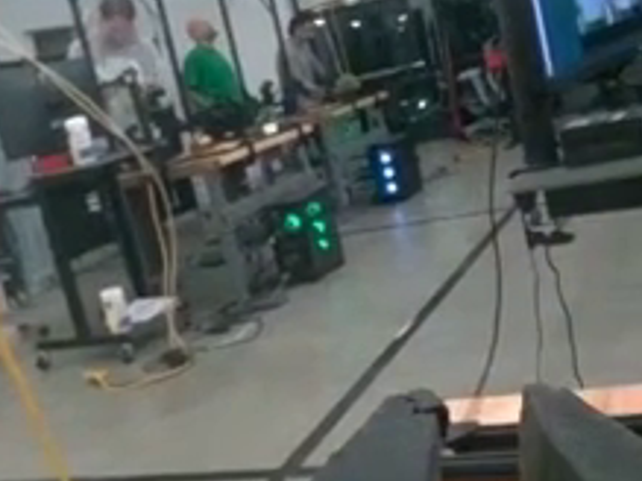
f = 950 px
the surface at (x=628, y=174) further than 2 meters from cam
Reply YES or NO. NO
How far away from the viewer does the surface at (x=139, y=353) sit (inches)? ~178.0 inches
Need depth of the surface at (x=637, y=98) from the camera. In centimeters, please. ~128.6 centimeters
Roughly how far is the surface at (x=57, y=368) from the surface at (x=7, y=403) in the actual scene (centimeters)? ~46.3 centimeters
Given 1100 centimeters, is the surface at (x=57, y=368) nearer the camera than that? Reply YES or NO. YES
